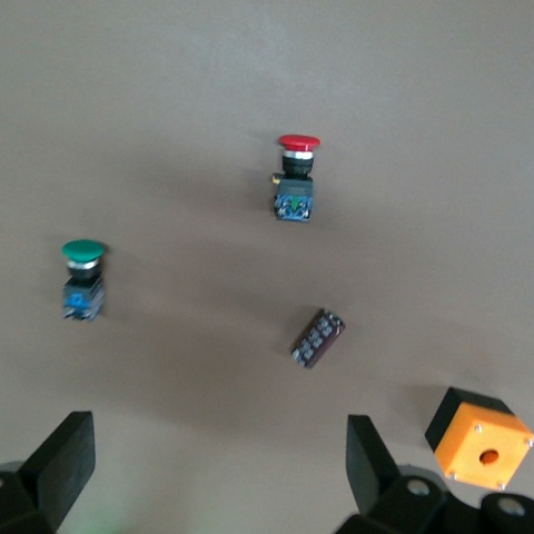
<question>If the green button at pixel (80, 250) were spun around to face directly toward the red button at pixel (298, 144), which side of the picture would it be facing, left or right?</question>
<answer>right</answer>
<question>Scanning the picture right to left like Arabic text, which would you reach first, the red button at pixel (298, 144) or the green button at pixel (80, 250)?</question>
<answer>the red button</answer>
